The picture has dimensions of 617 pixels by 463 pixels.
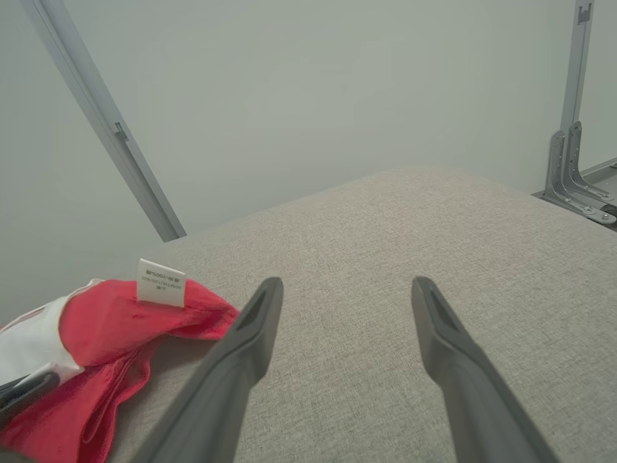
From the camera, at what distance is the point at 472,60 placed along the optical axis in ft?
2.233

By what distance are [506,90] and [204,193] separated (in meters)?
0.728

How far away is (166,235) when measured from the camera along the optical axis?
2.470 ft

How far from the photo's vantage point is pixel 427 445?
0.450ft

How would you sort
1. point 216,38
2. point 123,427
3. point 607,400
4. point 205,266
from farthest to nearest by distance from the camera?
point 216,38
point 205,266
point 123,427
point 607,400

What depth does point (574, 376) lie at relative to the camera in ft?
0.476

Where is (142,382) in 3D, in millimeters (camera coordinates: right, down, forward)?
(-100, 91, 193)

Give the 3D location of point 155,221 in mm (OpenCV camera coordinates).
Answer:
(-334, -20, 736)

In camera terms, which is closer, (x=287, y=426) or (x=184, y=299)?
(x=287, y=426)

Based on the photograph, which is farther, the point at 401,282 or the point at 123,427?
the point at 401,282

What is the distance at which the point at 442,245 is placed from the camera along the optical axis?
0.264 meters

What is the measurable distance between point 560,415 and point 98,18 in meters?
0.776

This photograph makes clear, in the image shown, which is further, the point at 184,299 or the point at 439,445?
the point at 184,299

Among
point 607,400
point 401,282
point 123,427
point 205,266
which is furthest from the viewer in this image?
point 205,266

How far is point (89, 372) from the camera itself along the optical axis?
7.61 inches

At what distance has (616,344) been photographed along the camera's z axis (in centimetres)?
15.4

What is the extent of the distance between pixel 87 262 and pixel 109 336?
0.660 meters

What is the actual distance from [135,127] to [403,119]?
0.546m

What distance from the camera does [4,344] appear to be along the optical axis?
207mm

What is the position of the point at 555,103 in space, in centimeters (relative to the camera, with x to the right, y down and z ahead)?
(61.8, -32.3, 74.9)

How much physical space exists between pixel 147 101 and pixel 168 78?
58mm

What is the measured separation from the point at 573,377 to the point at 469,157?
73.4 cm

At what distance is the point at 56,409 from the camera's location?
0.581 feet
